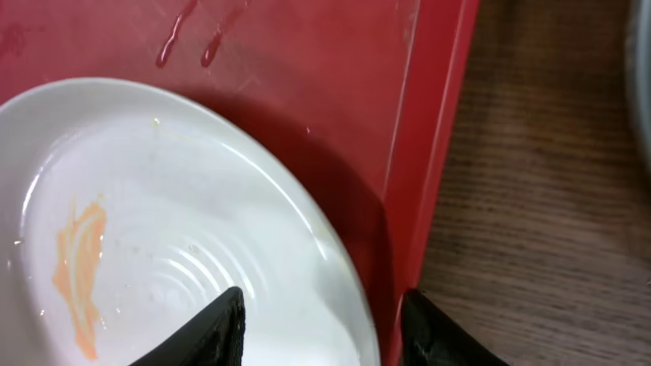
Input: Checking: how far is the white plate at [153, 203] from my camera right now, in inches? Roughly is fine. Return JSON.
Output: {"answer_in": 5}
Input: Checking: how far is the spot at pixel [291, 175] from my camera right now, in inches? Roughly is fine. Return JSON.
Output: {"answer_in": 4}
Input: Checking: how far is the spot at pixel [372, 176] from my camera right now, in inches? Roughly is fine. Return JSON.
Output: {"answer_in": 4}
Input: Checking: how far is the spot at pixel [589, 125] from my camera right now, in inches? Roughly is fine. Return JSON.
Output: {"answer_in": 4}
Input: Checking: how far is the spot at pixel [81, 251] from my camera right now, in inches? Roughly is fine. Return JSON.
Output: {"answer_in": 5}
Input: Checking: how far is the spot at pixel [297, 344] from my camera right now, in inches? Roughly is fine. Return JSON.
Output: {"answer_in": 5}
